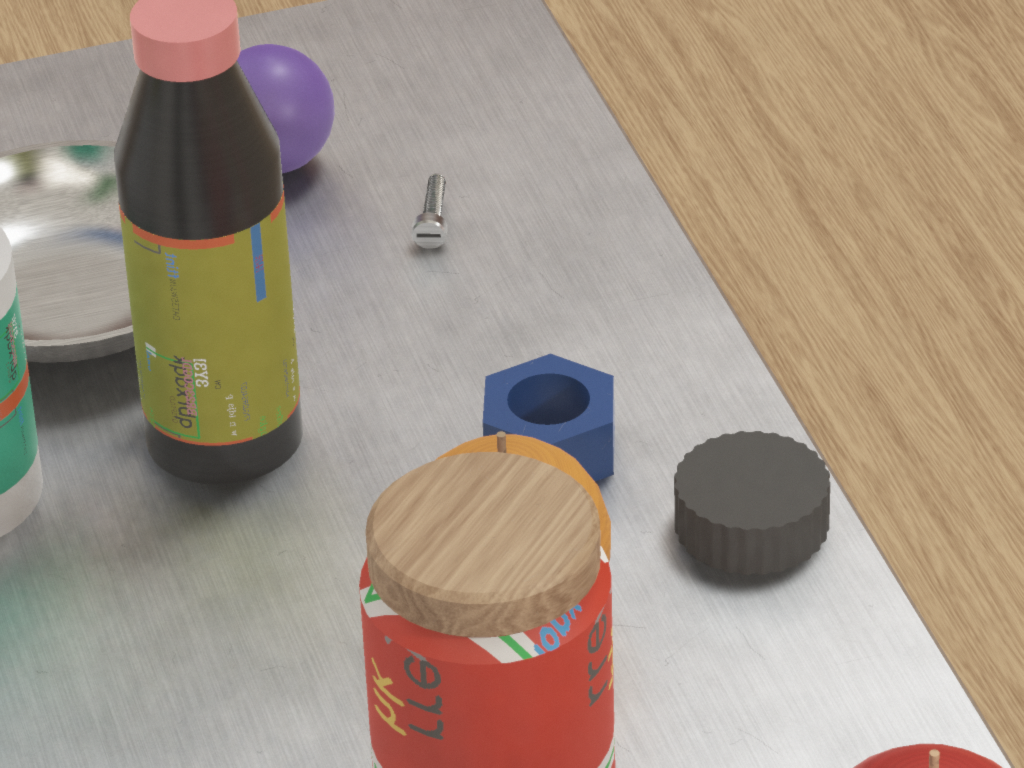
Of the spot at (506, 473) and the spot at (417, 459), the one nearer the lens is the spot at (506, 473).
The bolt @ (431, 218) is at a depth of 1264 millimeters.
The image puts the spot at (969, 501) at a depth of 2361 millimeters.
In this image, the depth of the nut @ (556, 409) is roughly 1192 millimeters.
